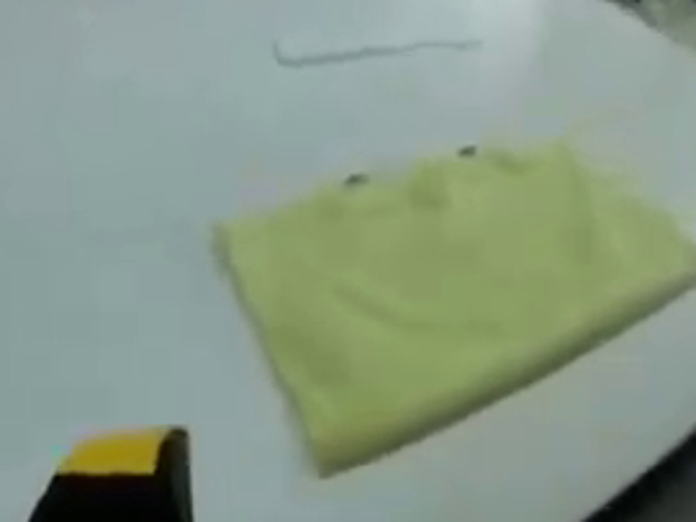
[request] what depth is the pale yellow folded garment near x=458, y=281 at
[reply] 39.2 cm
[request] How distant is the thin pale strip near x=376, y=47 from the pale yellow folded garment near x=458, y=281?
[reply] 41.7 cm
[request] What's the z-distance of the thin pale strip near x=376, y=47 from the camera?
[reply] 68.3 cm
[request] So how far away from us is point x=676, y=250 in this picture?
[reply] 40.6 cm
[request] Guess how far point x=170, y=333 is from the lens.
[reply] 36.2 cm
